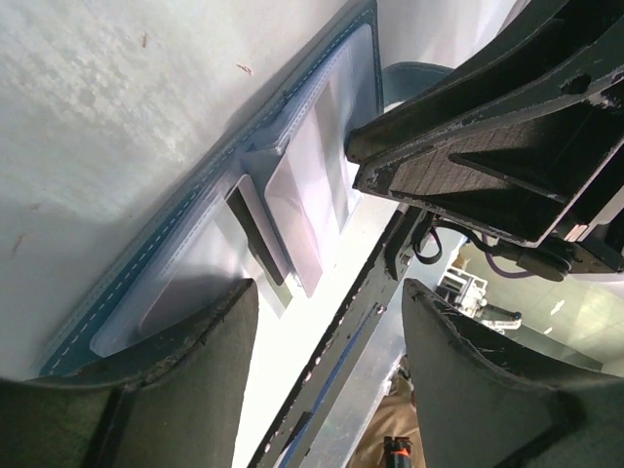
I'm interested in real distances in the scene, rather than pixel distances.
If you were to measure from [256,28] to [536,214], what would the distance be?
132mm

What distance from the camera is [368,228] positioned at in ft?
0.91

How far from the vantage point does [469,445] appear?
73 mm

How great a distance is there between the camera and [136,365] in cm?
7.4

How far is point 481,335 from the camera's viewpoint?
0.290ft

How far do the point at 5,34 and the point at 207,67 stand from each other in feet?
0.15

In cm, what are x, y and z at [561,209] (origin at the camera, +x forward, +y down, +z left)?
(16.2, -1.0, -9.9)

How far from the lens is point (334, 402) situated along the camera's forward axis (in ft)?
1.31

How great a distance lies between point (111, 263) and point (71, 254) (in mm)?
11

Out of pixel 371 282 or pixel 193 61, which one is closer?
pixel 193 61

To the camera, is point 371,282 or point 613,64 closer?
point 613,64

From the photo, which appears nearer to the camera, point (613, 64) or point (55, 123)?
point (55, 123)

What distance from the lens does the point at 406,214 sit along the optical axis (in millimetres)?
343

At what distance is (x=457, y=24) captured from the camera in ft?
0.84

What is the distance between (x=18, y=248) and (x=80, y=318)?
27 millimetres

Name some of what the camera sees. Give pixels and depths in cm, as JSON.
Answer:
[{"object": "holder", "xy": [149, 268], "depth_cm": 11.0}]

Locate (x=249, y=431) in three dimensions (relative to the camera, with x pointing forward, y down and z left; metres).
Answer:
(0.247, 0.116, 0.037)

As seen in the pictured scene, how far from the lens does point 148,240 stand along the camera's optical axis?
0.11m
